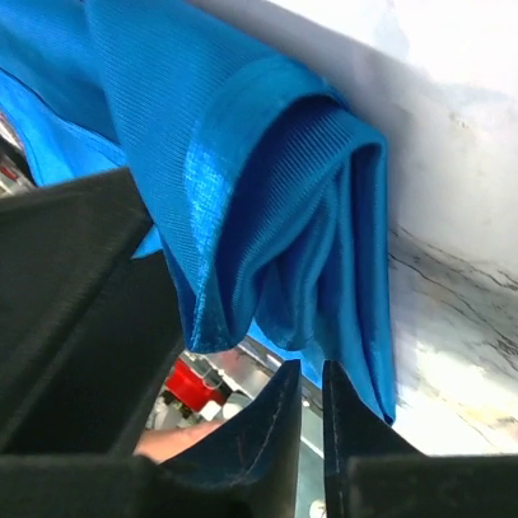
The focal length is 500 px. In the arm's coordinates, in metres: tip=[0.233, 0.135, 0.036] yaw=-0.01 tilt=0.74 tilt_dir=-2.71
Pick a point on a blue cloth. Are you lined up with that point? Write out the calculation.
Blue cloth: at (259, 175)
Spot straight below the gripper: (329, 352)
Error right in the image ≈ -0.008 m
Error up in the image ≈ 0.083 m
Image right, in the arm's axes = (cos(yaw), sin(yaw)) = (cos(-0.01), sin(-0.01)) = (1.000, -0.010)
Image up, in the arm's axes = (-sin(yaw), cos(yaw)) = (0.010, 1.000)
Move = error right · image right + error up · image up = -0.008 · (1.000, -0.010) + 0.083 · (0.010, 1.000) = (-0.007, 0.083) m
Goal = tip + move = (0.233, 0.135) + (-0.007, 0.083) = (0.226, 0.218) m
Length of the move = √((-0.007)² + 0.083²) = 0.083 m
Lined up (within 0.02 m)? 0.083 ≥ 0.02, so no
